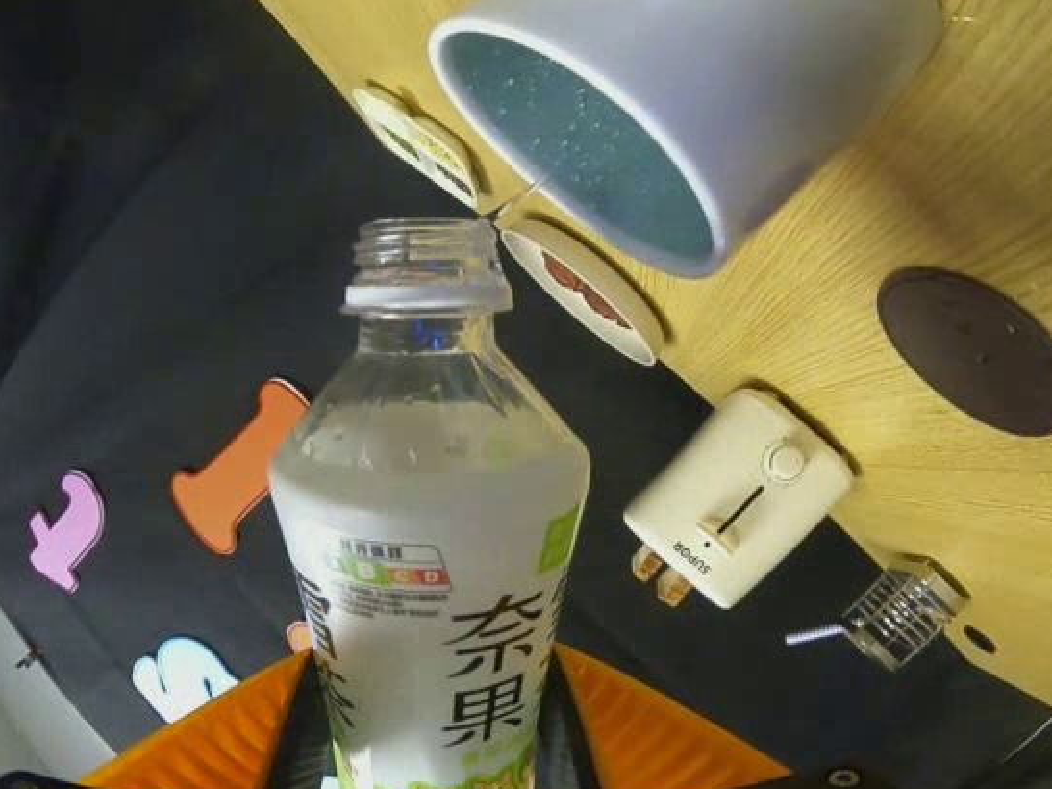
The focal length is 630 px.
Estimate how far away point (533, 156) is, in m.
0.15
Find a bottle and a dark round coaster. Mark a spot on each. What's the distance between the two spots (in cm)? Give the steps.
Bottle: at (433, 576), depth ≈ 9.5 cm
Dark round coaster: at (977, 351), depth ≈ 19.8 cm
Offset across the image ≈ 24.1 cm
Depth offset = 19.8 - 9.5 = 10.3 cm
Distance = √(offset across the image² + depth offset²) = √(24.1² + 10.3²) = 26.2 cm
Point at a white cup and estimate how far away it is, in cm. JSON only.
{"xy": [708, 49], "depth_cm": 9.0}
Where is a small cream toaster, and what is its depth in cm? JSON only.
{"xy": [735, 495], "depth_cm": 44.8}
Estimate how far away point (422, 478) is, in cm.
9.3
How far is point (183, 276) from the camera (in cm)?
101.2
